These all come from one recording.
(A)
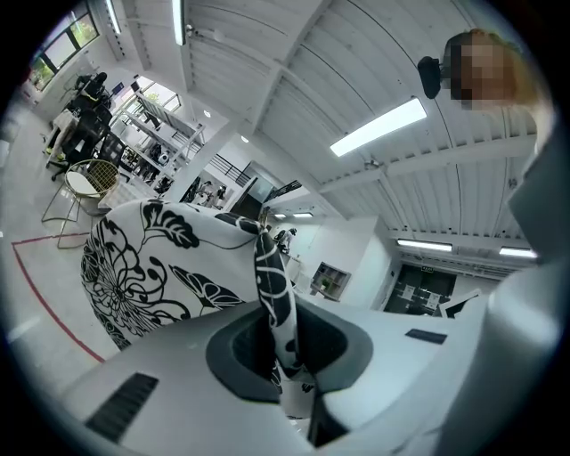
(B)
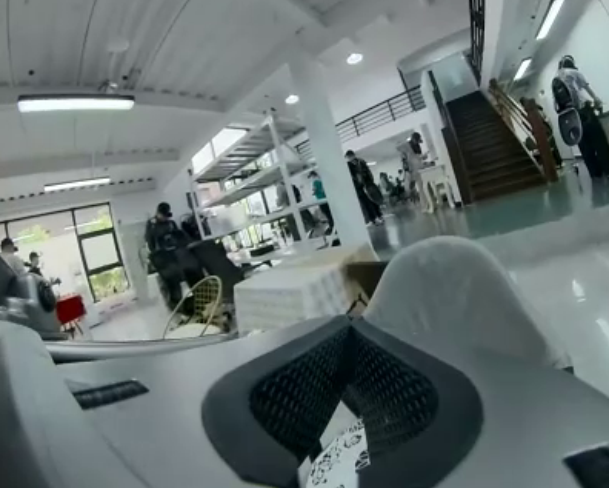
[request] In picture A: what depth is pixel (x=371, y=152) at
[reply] approx. 5.3 feet
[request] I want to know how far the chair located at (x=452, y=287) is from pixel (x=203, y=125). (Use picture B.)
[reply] approx. 13.5 feet
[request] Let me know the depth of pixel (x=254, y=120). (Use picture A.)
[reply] approx. 6.6 feet
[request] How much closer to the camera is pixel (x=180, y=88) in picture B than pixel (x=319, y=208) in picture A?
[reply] 6.2 feet
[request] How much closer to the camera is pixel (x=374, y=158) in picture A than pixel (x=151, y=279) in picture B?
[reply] 3.6 feet
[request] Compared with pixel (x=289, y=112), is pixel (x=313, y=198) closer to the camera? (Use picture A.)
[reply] no
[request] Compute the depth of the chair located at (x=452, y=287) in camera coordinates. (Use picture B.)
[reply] approx. 1.4 feet
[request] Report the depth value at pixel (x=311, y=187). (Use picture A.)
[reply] approx. 9.8 feet
